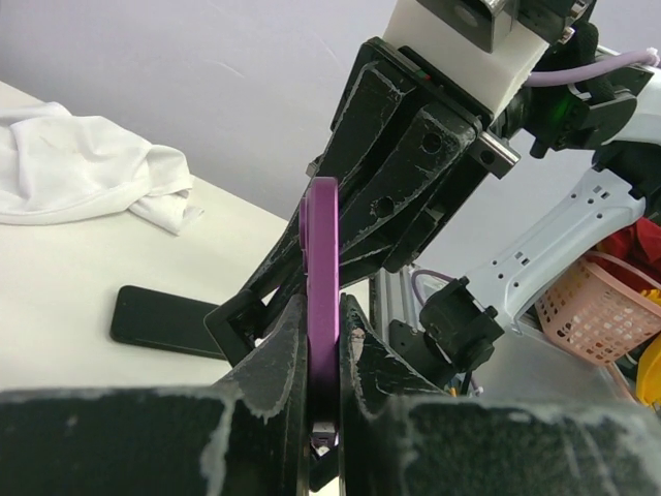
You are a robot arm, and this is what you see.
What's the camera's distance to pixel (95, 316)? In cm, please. 42.5 cm
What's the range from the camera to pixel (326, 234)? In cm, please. 11.4 cm
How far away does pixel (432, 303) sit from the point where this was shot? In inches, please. 20.3 in
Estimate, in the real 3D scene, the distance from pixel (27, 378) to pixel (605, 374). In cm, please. 96.8 cm
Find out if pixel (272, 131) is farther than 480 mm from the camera Yes
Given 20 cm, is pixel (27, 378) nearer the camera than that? No
